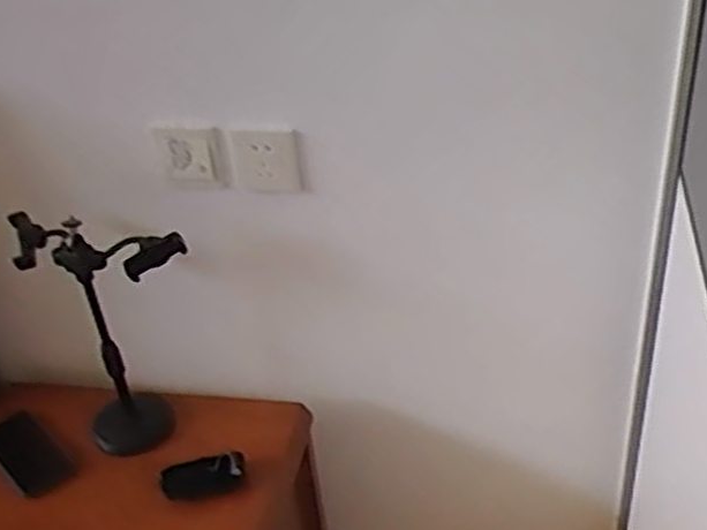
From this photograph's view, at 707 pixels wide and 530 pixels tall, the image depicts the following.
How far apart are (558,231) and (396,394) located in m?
0.339

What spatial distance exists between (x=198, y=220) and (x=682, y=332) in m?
0.622

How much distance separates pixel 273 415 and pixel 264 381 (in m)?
0.065

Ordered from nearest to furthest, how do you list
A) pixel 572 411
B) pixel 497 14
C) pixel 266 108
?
pixel 497 14
pixel 266 108
pixel 572 411

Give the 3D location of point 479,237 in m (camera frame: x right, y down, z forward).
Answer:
(0.164, -0.035, 1.113)

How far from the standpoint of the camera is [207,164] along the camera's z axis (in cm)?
104.1

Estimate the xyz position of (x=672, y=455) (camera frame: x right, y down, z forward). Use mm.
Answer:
(425, 254, 1125)

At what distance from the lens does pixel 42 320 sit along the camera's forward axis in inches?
43.85

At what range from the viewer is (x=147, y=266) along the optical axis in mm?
1026

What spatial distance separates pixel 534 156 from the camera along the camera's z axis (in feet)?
3.349

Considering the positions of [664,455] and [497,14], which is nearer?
[497,14]

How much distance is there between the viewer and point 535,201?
1.077 m

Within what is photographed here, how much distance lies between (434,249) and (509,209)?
0.369 feet

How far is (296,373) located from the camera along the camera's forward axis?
1.216 meters

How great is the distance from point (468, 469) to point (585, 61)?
68.4 centimetres

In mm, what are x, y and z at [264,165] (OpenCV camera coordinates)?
(-107, -120, 1038)

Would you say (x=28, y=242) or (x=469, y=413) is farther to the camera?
(x=469, y=413)

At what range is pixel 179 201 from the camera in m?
1.103

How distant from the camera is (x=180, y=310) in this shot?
109.2cm

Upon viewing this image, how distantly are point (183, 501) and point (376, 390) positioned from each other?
1.025 feet

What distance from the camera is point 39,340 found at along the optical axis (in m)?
1.145

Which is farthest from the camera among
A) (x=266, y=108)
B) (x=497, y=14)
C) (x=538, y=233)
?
(x=538, y=233)

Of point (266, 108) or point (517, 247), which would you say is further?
point (517, 247)
